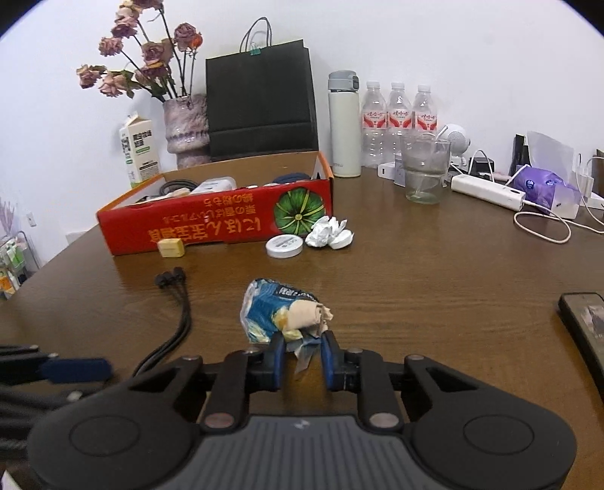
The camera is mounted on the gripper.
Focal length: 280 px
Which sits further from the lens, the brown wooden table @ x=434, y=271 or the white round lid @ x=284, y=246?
white round lid
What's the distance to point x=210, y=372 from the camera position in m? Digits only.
0.087
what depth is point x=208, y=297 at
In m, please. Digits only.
0.249
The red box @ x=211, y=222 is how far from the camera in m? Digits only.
0.317
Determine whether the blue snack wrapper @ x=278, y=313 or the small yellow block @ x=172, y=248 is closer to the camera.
blue snack wrapper
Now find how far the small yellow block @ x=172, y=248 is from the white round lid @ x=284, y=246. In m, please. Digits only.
0.139
